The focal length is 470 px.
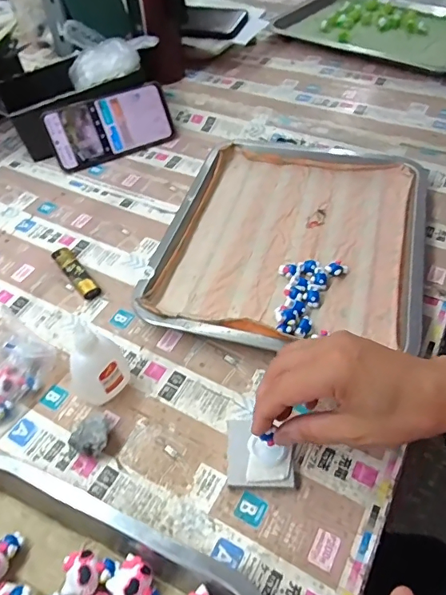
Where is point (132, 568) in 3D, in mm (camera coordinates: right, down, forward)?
(-57, 170, 292)

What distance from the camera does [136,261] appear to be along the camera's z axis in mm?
504

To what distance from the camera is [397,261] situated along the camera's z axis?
46.8 centimetres

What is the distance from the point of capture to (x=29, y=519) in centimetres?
33.1

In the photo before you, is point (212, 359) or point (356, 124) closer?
point (212, 359)

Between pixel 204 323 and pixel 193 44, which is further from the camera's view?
pixel 193 44

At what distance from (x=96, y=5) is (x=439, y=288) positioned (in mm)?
593

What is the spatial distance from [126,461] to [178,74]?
1.883 ft

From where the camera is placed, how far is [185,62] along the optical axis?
698 mm

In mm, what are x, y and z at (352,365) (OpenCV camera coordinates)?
(79, 41, 283)

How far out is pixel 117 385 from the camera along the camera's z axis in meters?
0.390

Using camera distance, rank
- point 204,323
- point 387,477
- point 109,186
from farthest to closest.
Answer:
point 109,186
point 204,323
point 387,477

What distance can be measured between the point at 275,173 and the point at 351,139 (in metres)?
0.104

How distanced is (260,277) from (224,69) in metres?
0.405

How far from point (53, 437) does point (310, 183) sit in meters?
0.396

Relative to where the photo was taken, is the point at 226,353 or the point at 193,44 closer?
the point at 226,353

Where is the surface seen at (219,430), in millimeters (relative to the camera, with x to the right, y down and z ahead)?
(-3, 107, 373)

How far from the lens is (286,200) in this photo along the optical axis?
0.545 metres

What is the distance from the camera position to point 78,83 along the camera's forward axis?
0.612m

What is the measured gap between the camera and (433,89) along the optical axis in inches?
24.52

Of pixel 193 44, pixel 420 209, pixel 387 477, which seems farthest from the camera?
pixel 193 44

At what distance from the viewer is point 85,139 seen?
1.972 feet

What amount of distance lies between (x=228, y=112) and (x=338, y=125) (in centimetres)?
15.4
